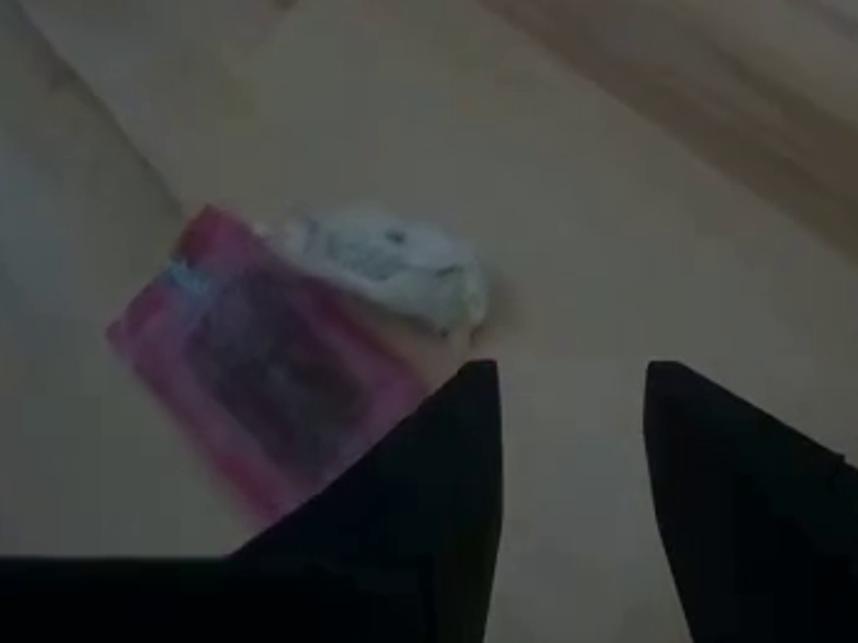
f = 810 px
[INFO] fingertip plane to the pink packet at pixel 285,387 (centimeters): 10
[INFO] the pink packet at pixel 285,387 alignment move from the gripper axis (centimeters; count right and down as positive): -7, 6
